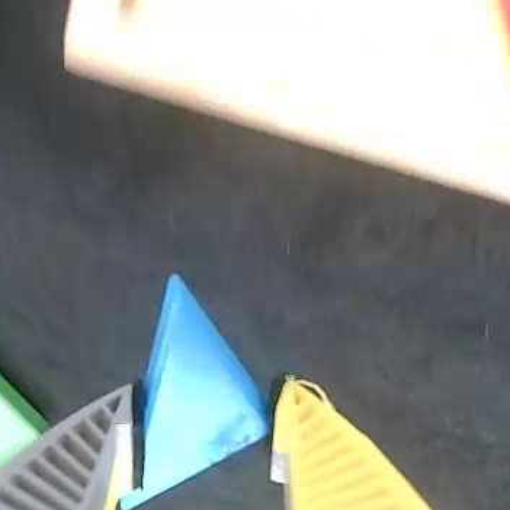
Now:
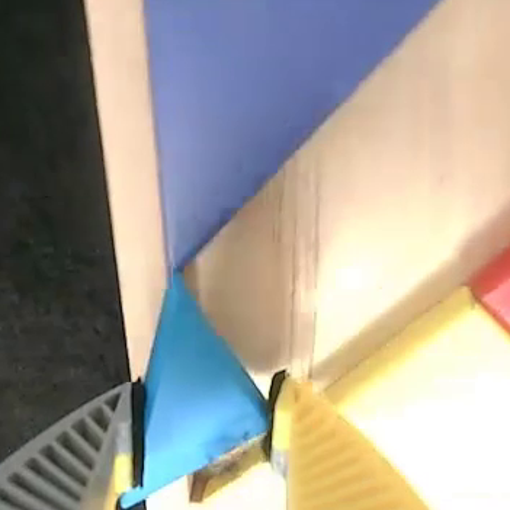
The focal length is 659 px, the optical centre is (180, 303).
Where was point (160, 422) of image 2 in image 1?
moved
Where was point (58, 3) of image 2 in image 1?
out of view
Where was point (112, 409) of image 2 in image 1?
on the gripper
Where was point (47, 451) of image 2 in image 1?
on the gripper
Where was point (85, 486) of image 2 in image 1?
on the gripper
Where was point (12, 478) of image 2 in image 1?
on the gripper
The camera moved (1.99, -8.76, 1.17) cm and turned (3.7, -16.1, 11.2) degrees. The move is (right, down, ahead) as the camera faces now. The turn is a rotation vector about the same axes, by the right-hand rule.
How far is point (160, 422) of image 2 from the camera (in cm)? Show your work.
Match in image 1: it moved, so can't triangulate
Depth: about 12.0 cm
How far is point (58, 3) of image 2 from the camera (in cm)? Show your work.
Match in image 1: out of view, so can't triangulate
Depth: about 11.6 cm
